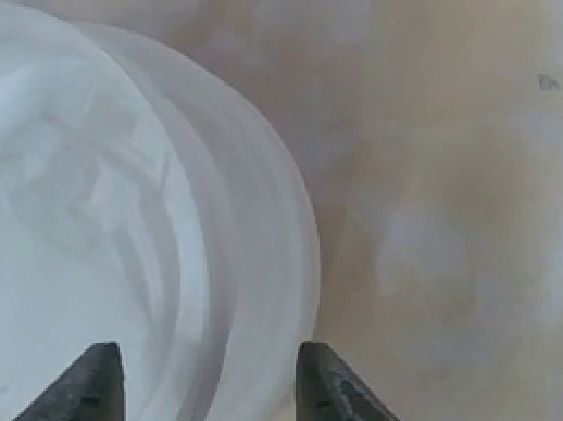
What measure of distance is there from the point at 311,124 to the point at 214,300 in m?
0.068

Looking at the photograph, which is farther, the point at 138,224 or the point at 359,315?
the point at 359,315

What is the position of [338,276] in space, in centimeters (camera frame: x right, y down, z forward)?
(1.2, 1.4, 20.2)

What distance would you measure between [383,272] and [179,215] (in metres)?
0.060

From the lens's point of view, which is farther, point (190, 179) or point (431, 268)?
point (431, 268)

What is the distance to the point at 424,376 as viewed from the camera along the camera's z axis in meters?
0.195

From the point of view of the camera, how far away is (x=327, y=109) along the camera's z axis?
207 mm

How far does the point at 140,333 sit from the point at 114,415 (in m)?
0.039

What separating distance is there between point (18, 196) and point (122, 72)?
3.2cm

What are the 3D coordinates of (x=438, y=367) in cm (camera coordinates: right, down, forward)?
(3.2, 3.2, 19.4)

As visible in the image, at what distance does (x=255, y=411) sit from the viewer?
0.196 meters

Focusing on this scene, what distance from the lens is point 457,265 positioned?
194 millimetres

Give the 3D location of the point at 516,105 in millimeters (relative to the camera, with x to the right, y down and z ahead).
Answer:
(47, -21, 193)

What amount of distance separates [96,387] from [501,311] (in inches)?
3.89

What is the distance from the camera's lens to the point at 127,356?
161mm

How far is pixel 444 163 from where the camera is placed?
19.7 cm

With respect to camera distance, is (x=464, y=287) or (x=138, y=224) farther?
(x=464, y=287)

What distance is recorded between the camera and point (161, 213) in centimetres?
15.7

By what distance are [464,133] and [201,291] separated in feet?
0.240

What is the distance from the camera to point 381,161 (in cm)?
20.2

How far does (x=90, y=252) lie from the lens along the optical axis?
0.539 ft
